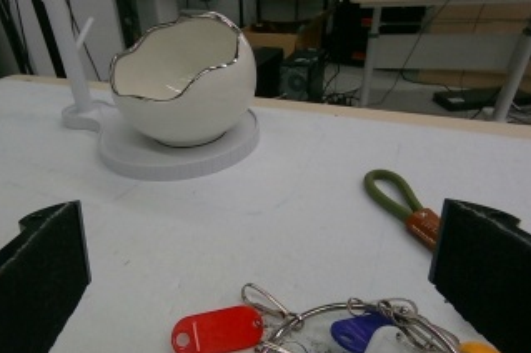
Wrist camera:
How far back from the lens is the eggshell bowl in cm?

37.8 centimeters.

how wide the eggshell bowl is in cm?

12.2 centimeters.

